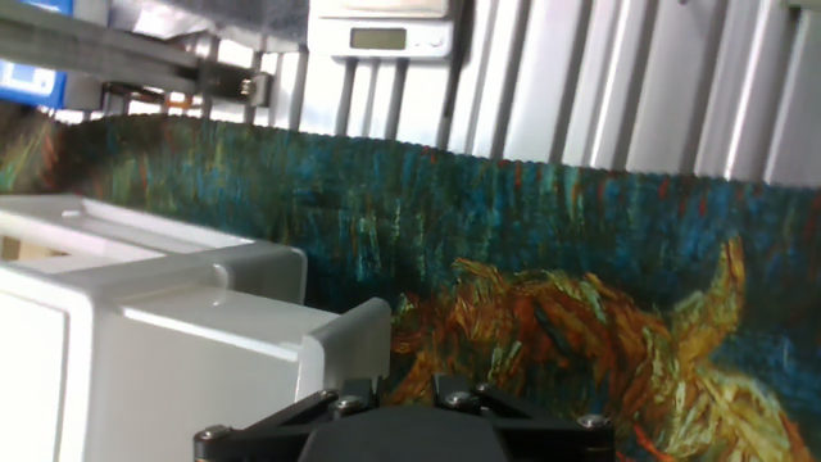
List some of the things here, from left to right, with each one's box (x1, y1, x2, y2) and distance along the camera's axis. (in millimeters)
white plastic drawer unit: [0, 195, 390, 462]; 268 mm
blue electronic device: [0, 0, 74, 109]; 457 mm
metal bar: [0, 0, 198, 92]; 303 mm
colorful painted mat: [0, 117, 821, 461]; 366 mm
metal bar: [201, 36, 221, 119]; 466 mm
metal bar: [268, 54, 285, 127]; 448 mm
metal bar: [289, 50, 309, 131]; 441 mm
white digital scale: [308, 0, 461, 59]; 404 mm
metal bar: [335, 58, 358, 136]; 432 mm
metal bar: [385, 59, 409, 141]; 418 mm
metal bar: [490, 0, 532, 159]; 393 mm

